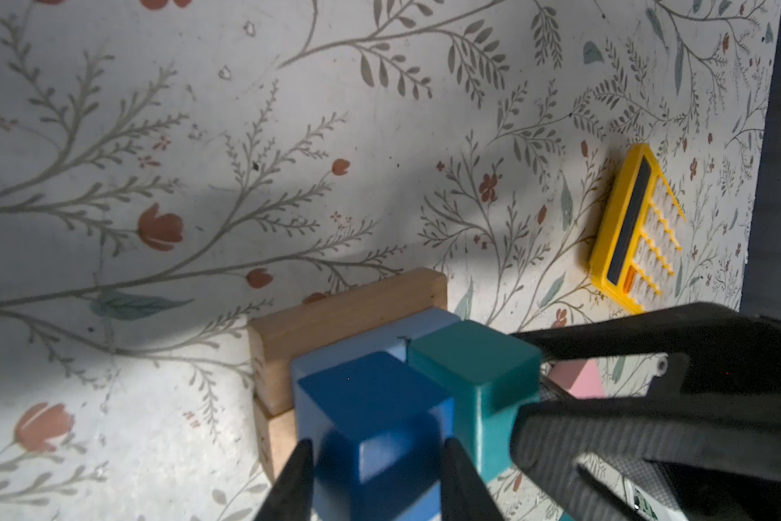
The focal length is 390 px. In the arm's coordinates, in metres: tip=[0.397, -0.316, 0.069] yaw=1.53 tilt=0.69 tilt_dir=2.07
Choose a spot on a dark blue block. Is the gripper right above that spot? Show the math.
Dark blue block: pixel (374, 391)
Going straight down, the gripper lands at: (373, 465)
Error right in the picture ≈ 0.003 m
Error up in the picture ≈ 0.014 m
Picture right, in the arm's axes = (cos(yaw), sin(yaw)) = (cos(1.53), sin(1.53)) = (0.041, 0.999)
Picture up, in the arm's axes = (-sin(yaw), cos(yaw)) = (-0.999, 0.041)
Move = error right · picture right + error up · picture up = 0.003 · (0.041, 0.999) + 0.014 · (-0.999, 0.041) = (-0.014, 0.004) m
Target = tip + move = (0.397, -0.316) + (-0.014, 0.004) = (0.383, -0.312) m
Length of the move = √((-0.014)² + 0.004²) = 0.015 m
Lined up (within 0.02 m)? 0.015 < 0.02, so yes
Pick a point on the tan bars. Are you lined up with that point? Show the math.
Tan bars: pixel (349, 305)
Going straight down, the gripper lands at: (373, 465)
Error right in the picture ≈ 0.018 m (as if seen from straight overhead; perspective puts the point's pixel left of the landing spot)
Error up in the picture ≈ 0.024 m
Picture right, in the arm's axes = (cos(yaw), sin(yaw)) = (cos(1.53), sin(1.53)) = (0.041, 0.999)
Picture up, in the arm's axes = (-sin(yaw), cos(yaw)) = (-0.999, 0.041)
Move = error right · picture right + error up · picture up = 0.018 · (0.041, 0.999) + 0.024 · (-0.999, 0.041) = (-0.023, 0.019) m
Target = tip + move = (0.397, -0.316) + (-0.023, 0.019) = (0.374, -0.297) m
Length of the move = √((-0.023)² + 0.019²) = 0.030 m
Lined up (within 0.02 m)? 0.030 ≥ 0.02, so no
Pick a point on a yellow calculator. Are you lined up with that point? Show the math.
Yellow calculator: pixel (629, 233)
Going straight down, the gripper lands at: (373, 465)
Error right in the picture ≈ 0.212 m
Error up in the picture ≈ 0.035 m
Picture right, in the arm's axes = (cos(yaw), sin(yaw)) = (cos(1.53), sin(1.53)) = (0.041, 0.999)
Picture up, in the arm's axes = (-sin(yaw), cos(yaw)) = (-0.999, 0.041)
Move = error right · picture right + error up · picture up = 0.212 · (0.041, 0.999) + 0.035 · (-0.999, 0.041) = (-0.026, 0.213) m
Target = tip + move = (0.397, -0.316) + (-0.026, 0.213) = (0.371, -0.103) m
Length of the move = √((-0.026)² + 0.213²) = 0.215 m
Lined up (within 0.02 m)? 0.215 ≥ 0.02, so no
